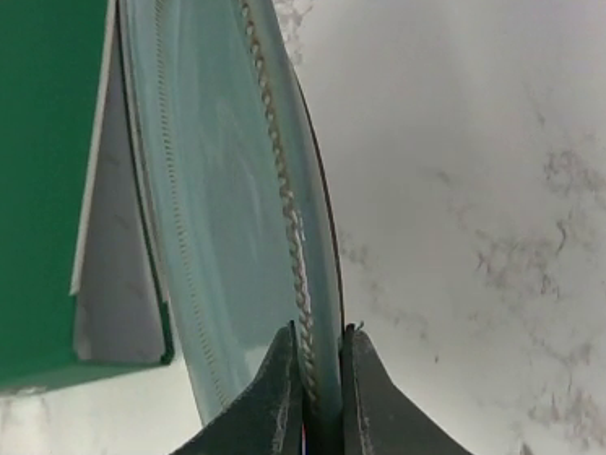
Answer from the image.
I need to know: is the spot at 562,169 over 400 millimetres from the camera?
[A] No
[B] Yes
[A] No
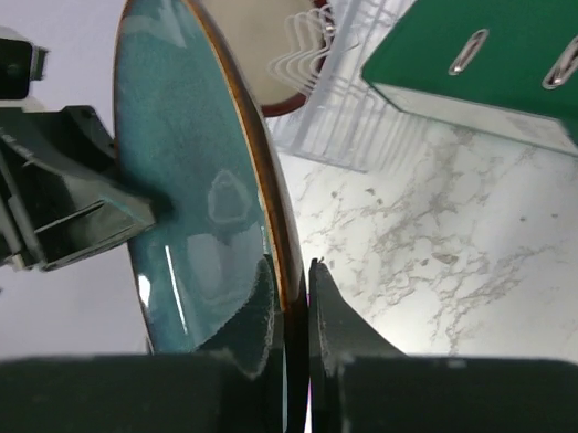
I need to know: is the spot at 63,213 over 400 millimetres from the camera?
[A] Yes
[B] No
[B] No
